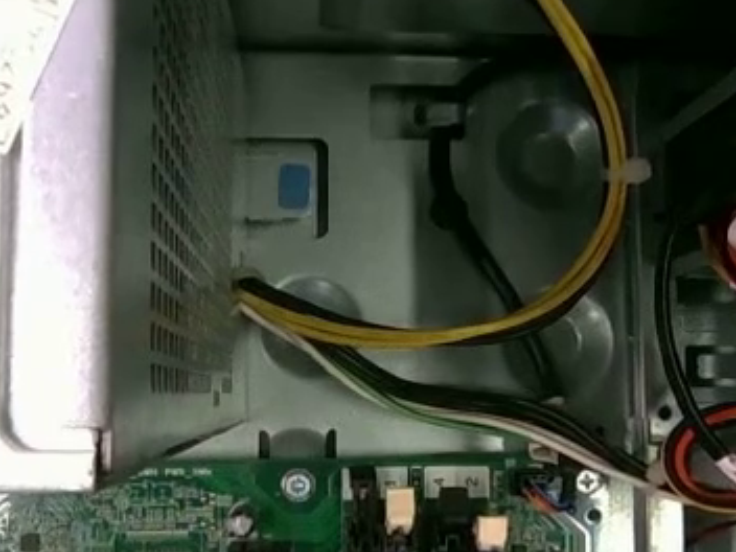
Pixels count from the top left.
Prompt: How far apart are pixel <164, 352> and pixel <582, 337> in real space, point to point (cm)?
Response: about 15.4 cm

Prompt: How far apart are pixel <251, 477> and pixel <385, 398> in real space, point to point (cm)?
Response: about 3.9 cm

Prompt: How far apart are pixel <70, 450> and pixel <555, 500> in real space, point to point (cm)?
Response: about 16.3 cm

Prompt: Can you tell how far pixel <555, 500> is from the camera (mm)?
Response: about 205 mm

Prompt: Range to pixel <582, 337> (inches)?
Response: about 8.8 in

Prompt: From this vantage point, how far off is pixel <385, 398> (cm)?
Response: about 19.9 cm

